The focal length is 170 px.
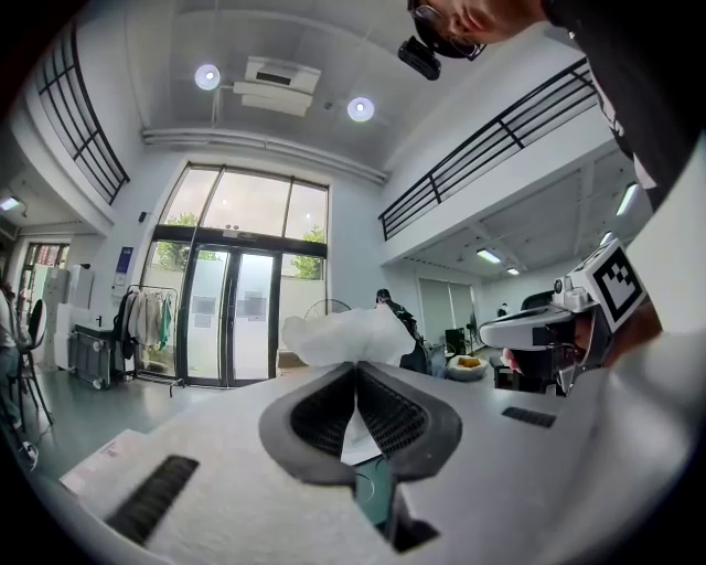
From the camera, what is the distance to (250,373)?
7.704 ft

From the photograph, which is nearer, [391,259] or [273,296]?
[273,296]

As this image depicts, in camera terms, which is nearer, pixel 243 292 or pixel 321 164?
pixel 243 292

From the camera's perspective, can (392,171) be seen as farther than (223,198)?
Yes

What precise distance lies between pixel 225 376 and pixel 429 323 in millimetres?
4747

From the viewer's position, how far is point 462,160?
2179 mm

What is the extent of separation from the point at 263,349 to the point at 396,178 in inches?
189.70

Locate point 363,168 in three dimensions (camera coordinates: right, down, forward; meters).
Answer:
(0.255, -2.938, 3.840)

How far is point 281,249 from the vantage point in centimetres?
307.6

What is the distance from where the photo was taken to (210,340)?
2.15m

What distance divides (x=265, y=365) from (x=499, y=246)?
5615mm

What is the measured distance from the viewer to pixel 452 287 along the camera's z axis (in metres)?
5.21

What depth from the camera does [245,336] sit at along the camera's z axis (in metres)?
2.46

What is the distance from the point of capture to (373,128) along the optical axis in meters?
3.41

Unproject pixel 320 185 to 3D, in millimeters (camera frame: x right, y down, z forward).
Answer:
(-862, -2471, 3932)

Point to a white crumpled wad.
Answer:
(346, 336)

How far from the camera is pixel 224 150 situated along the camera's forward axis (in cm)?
256.8

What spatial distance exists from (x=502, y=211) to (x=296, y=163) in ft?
14.41
